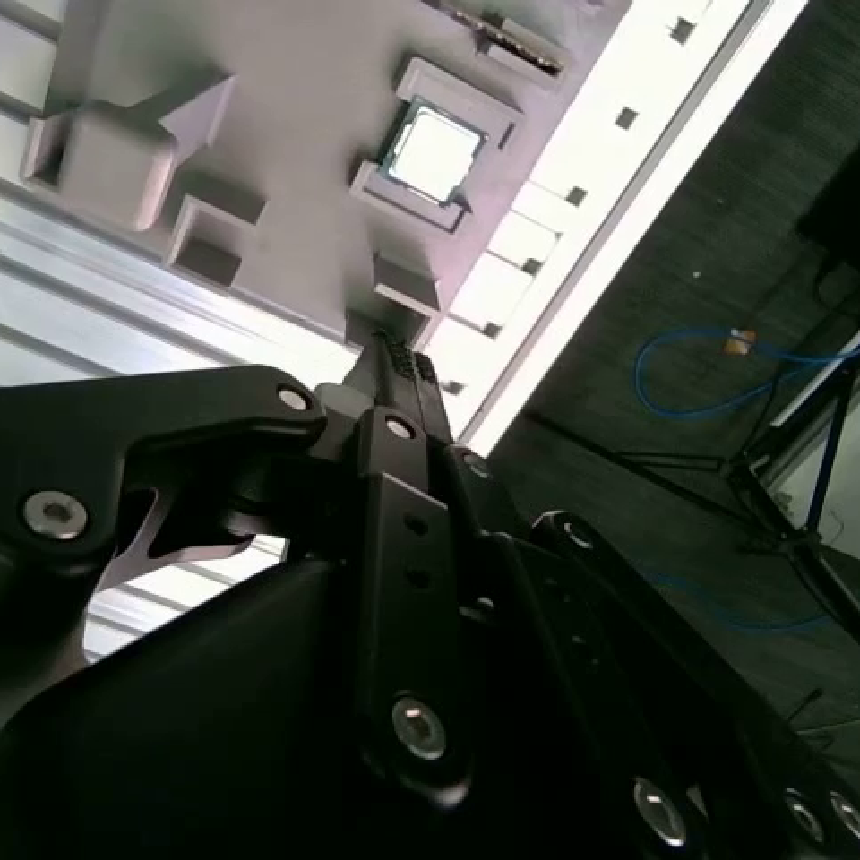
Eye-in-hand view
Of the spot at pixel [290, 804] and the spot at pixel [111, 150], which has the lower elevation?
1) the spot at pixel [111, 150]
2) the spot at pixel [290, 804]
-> 1
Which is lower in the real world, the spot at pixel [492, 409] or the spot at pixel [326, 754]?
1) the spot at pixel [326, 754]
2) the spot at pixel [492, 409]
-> 2
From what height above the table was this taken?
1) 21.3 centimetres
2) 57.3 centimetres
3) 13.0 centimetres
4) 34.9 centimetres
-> 4
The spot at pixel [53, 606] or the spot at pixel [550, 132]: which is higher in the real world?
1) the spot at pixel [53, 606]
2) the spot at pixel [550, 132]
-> 1
